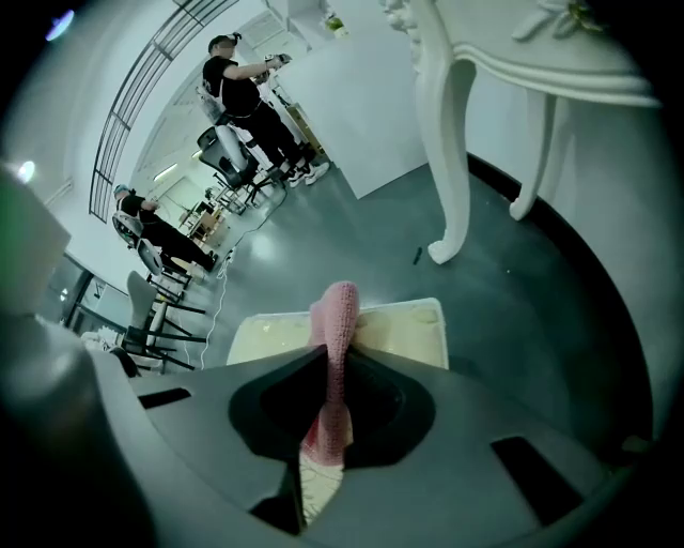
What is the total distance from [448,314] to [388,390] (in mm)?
485

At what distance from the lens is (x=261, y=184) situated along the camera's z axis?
6.762 feet

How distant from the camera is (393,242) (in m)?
0.650

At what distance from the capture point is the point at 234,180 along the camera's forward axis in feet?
5.734

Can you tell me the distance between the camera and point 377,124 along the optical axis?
23.60 inches

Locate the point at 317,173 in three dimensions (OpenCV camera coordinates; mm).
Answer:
(-190, -860, 1354)

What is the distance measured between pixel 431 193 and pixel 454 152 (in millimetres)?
562

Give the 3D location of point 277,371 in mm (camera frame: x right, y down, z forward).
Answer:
(-28, 48, 64)

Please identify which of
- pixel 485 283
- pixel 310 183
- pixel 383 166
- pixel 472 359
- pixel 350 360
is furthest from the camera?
pixel 310 183

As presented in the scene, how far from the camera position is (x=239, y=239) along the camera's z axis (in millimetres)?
1658

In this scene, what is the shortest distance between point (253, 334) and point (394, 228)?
2.191ft

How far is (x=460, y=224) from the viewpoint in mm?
327

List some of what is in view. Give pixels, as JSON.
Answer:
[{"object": "seat", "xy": [395, 332]}, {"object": "standing person", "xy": [251, 101]}, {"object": "seated person", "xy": [160, 231]}]

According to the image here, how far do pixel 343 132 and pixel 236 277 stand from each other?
1291mm

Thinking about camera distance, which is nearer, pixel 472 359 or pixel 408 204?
pixel 472 359

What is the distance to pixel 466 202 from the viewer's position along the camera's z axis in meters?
0.275

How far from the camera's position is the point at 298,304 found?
75.2 cm

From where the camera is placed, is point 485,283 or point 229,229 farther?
point 229,229
